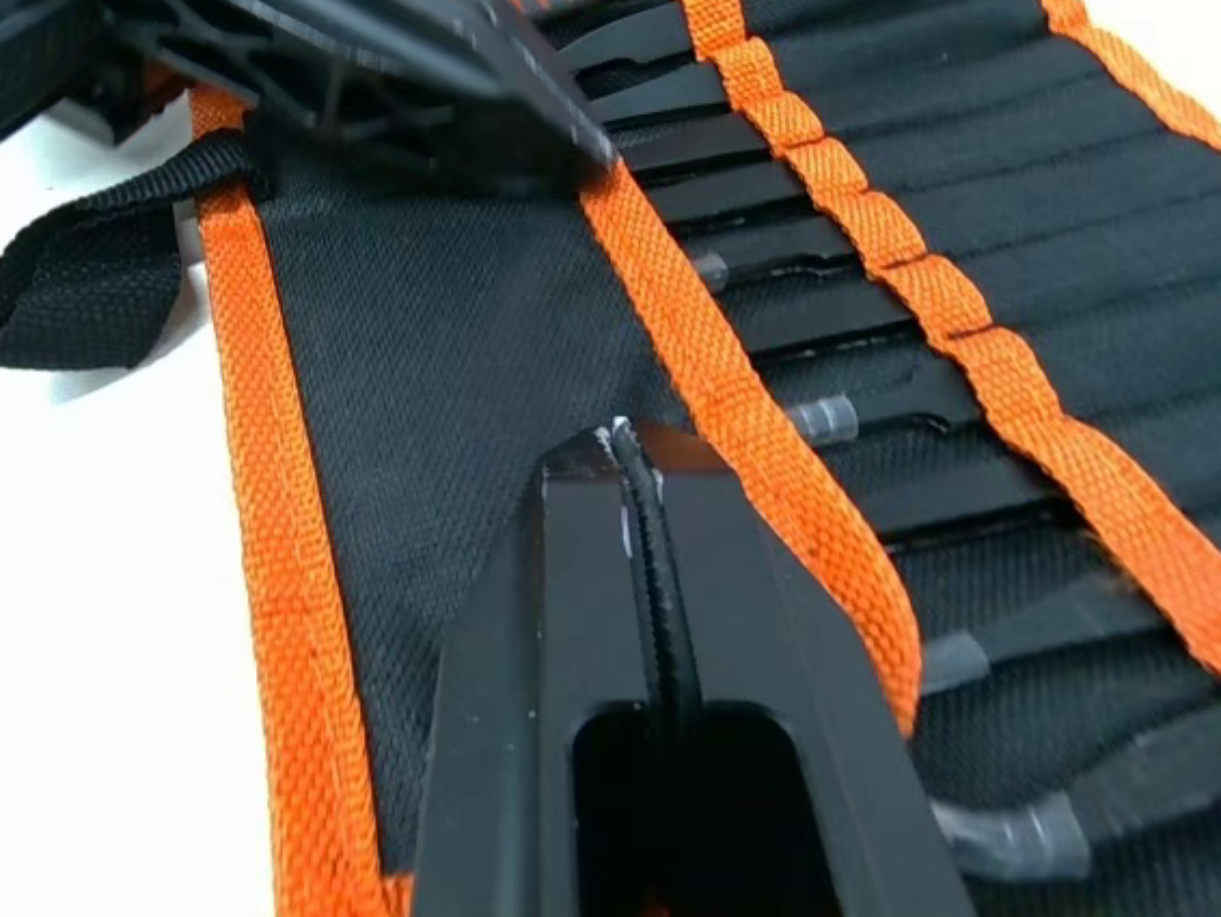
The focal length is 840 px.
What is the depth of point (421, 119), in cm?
11.9
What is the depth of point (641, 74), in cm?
15.1
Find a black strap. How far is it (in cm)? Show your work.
Position in the image: (85, 285)
Edge pixels: (84, 198), (155, 341)
Size in the image = √((155 − 84)² + (341 − 198)²) = 160 px
Physical size ≈ 2.3 cm
Depth = focal length × physical size / size in the image = 840 × 2.3 / 160 = 12.1 cm
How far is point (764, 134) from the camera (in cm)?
13.9
